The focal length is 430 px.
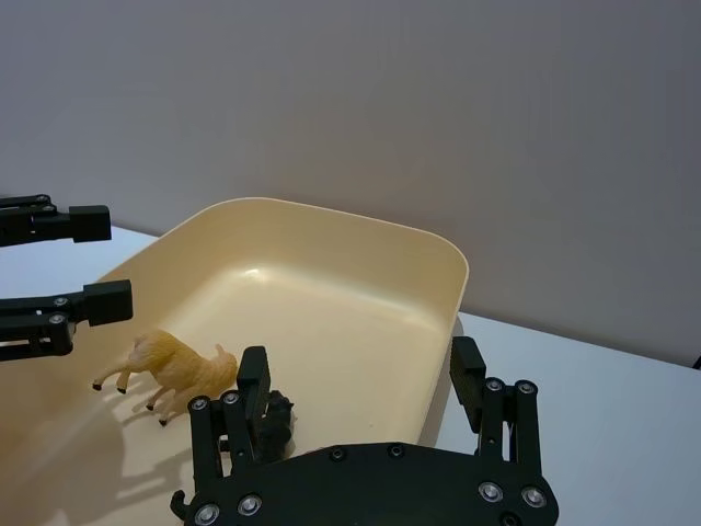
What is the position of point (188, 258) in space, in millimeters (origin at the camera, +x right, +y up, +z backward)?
(-148, 4, -388)

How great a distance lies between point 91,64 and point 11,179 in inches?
9.48

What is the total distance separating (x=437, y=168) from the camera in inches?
13.57

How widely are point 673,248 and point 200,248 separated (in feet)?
1.27

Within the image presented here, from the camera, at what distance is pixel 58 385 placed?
0.971 feet

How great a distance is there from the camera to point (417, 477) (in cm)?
10.9

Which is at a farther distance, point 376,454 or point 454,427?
point 454,427

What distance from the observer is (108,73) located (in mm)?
400

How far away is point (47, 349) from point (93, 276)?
28.3 centimetres

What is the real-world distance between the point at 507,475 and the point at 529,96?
26.5cm

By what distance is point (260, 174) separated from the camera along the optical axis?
1.331 feet

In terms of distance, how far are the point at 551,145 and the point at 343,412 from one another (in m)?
0.25

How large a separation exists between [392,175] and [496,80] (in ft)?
0.35

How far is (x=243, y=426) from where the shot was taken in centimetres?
14.2

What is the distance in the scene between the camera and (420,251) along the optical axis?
14.45 inches

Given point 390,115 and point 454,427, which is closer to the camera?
point 454,427

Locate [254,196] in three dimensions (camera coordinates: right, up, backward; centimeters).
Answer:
(-9.6, 6.5, -42.2)

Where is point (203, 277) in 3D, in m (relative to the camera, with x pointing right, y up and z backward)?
(-0.142, -0.014, -0.409)

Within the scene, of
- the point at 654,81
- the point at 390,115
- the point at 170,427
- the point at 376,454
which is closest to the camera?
the point at 376,454

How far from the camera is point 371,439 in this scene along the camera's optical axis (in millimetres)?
302

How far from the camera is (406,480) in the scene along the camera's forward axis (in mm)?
109

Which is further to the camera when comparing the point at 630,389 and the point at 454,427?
the point at 630,389

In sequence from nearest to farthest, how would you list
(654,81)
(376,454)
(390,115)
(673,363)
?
(376,454)
(654,81)
(390,115)
(673,363)
